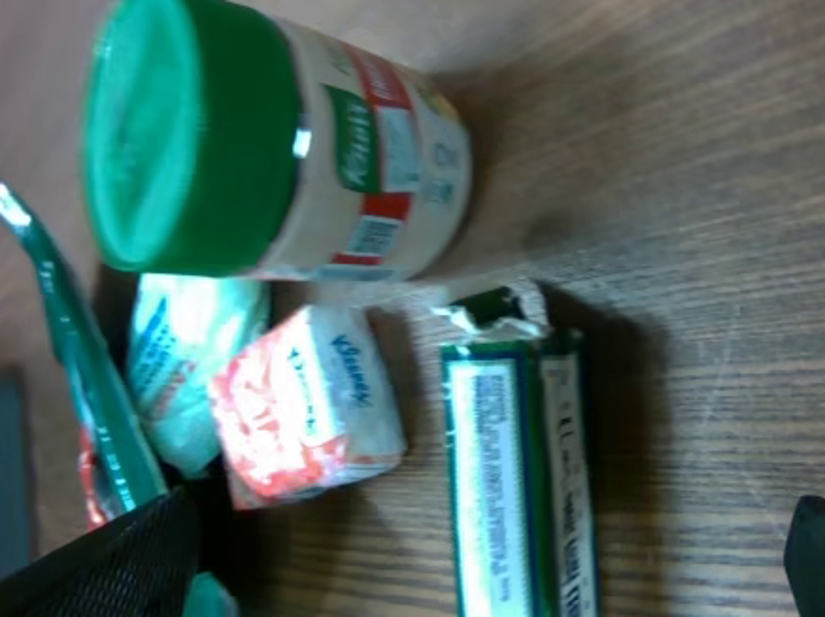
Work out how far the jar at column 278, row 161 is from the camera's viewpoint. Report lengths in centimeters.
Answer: About 13.1 cm.
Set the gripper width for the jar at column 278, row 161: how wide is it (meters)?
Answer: Maybe 0.060 m.
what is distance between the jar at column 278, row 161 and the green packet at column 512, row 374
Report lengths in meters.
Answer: Around 0.068 m, point to point.
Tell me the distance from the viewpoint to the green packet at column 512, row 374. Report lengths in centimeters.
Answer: The camera is 13.3 cm from the green packet at column 512, row 374.
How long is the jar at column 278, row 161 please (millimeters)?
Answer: 97 mm.
